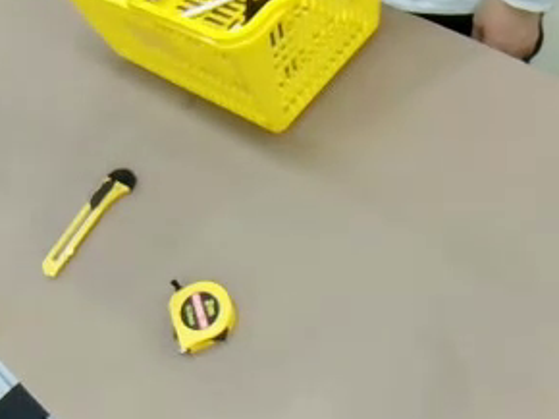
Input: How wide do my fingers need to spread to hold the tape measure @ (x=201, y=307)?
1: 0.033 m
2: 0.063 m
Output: 2
